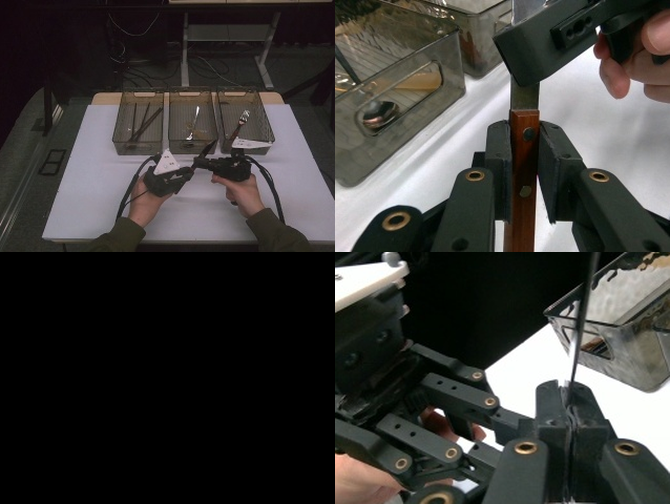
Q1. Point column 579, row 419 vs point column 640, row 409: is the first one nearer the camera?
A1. yep

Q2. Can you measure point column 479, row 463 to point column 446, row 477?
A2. roughly 2.1 cm

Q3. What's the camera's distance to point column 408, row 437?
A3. roughly 14.1 cm

